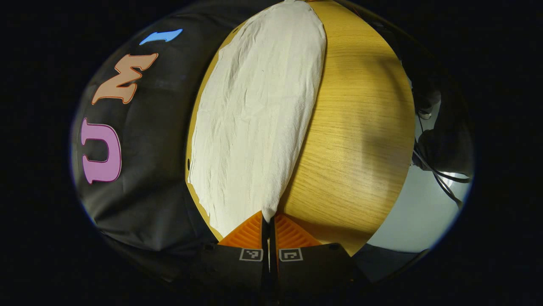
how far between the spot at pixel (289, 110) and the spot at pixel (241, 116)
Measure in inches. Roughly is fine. approx. 3 in
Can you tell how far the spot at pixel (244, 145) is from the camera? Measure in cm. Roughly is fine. approx. 17 cm
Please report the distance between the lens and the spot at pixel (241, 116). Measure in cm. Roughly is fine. approx. 18 cm
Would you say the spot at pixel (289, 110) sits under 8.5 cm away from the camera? nope
